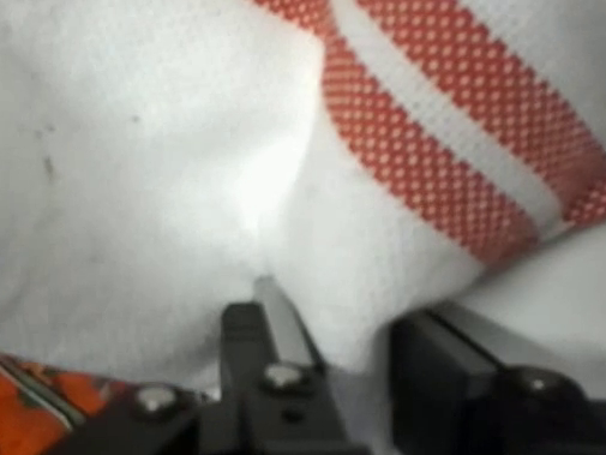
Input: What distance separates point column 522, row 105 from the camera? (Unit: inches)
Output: 5.2 in
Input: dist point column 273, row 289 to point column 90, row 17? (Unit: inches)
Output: 2.2 in
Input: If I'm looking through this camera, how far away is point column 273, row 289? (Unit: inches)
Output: 6.2 in
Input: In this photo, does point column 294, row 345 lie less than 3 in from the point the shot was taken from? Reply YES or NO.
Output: NO
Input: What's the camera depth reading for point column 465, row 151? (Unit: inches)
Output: 5.2 in
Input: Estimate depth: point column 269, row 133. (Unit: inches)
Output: 5.9 in
